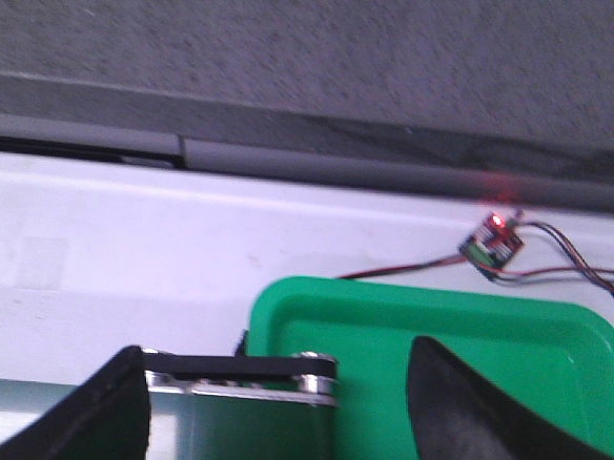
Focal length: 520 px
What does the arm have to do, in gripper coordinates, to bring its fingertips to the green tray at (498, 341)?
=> right 0.156 m, down 0.129 m, forward 0.228 m
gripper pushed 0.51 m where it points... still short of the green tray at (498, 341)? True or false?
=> false
